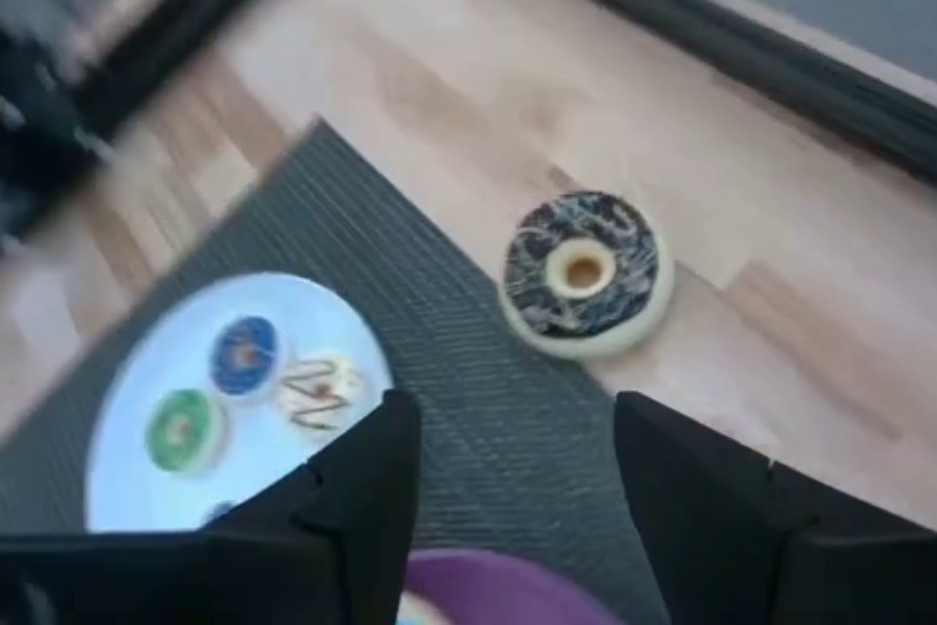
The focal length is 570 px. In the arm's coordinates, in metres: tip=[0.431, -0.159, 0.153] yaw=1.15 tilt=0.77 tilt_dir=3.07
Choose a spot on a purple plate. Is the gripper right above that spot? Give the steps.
Purple plate: at (488, 589)
Spot straight below the gripper: (607, 478)
Error right in the picture ≈ -0.052 m
Error up in the picture ≈ -0.046 m
Picture right, in the arm's axes = (cos(yaw), sin(yaw)) = (cos(1.15), sin(1.15)) = (0.408, 0.913)
Picture up, in the arm's axes = (-sin(yaw), cos(yaw)) = (-0.913, 0.408)
Move = error right × picture right + error up × picture up = -0.052 × (0.408, 0.913) + (-0.046) × (-0.913, 0.408) = (0.021, -0.066) m
Target = tip + move = (0.431, -0.159) + (0.021, -0.066) = (0.452, -0.225) m
Distance to move = √(0.021² + (-0.066)²) = 0.069 m
Lined up (within 0.02 m)? 0.069 ≥ 0.02, so no
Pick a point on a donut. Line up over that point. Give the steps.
Donut: at (589, 276)
Spot straight below the gripper: (607, 478)
Error right in the picture ≈ 0.002 m
Error up in the picture ≈ 0.088 m
Picture right, in the arm's axes = (cos(yaw), sin(yaw)) = (cos(1.15), sin(1.15)) = (0.408, 0.913)
Picture up, in the arm's axes = (-sin(yaw), cos(yaw)) = (-0.913, 0.408)
Move = error right × picture right + error up × picture up = 0.002 × (0.408, 0.913) + 0.088 × (-0.913, 0.408) = (-0.080, 0.038) m
Target = tip + move = (0.431, -0.159) + (-0.080, 0.038) = (0.351, -0.121) m
Distance to move = √((-0.080)² + 0.038²) = 0.089 m
Lined up to begin with (within 0.02 m)? 0.089 ≥ 0.02, so no
